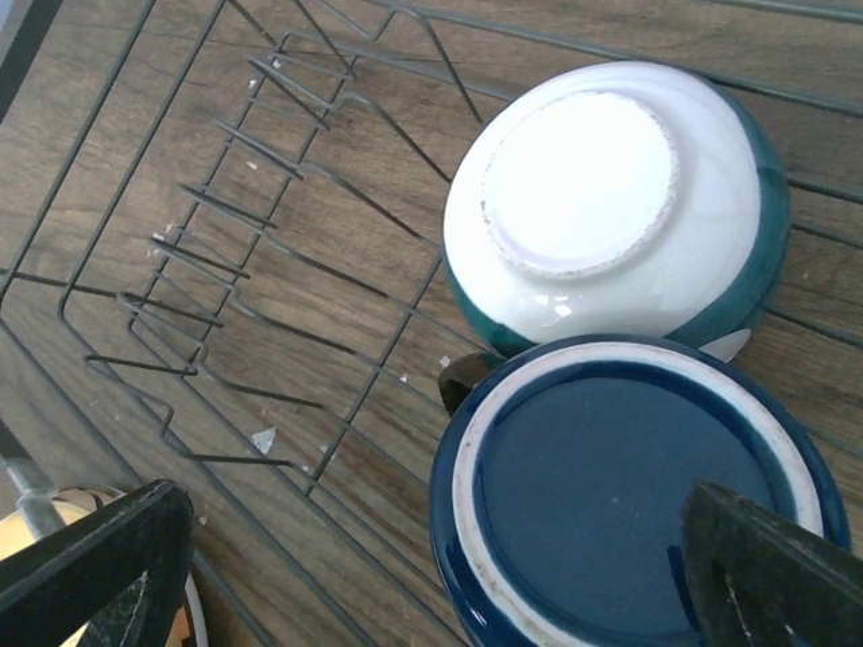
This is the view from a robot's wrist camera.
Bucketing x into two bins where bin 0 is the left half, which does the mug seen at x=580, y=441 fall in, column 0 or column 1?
column 1

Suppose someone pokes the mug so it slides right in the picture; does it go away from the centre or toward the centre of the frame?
away from the centre

